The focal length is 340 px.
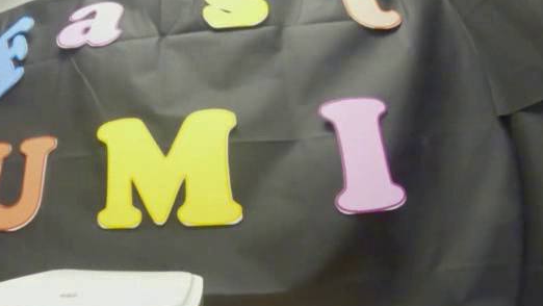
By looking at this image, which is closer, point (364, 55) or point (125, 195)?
point (125, 195)

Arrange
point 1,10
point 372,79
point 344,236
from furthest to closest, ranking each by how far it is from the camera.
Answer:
point 1,10 > point 372,79 > point 344,236

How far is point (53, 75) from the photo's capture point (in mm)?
833

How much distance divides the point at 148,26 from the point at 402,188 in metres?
0.850

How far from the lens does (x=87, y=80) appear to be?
2.704 feet

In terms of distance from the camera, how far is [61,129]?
772 mm

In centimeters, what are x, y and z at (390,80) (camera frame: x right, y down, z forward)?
(30.3, -21.1, 78.0)

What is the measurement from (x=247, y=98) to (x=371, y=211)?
16.40 inches

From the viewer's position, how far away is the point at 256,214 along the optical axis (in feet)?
2.351

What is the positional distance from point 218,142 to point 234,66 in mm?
241

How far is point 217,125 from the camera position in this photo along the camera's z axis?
2.553 ft

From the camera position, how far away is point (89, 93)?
2.657ft

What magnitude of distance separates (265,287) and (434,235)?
0.424m

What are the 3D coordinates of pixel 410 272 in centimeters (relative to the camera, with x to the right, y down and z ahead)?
(34.3, 29.3, 68.9)

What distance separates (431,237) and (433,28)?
0.636 metres

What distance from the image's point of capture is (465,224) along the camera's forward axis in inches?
27.81

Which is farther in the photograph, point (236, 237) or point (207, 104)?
point (207, 104)

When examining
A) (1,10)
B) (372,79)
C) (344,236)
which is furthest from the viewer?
(1,10)

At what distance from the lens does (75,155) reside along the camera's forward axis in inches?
29.53

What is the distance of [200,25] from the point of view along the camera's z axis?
2.897 feet

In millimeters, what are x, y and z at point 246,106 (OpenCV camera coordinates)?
(-58, -127, 796)

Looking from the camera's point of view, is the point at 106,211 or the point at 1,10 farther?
the point at 1,10

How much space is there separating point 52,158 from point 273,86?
0.613 m
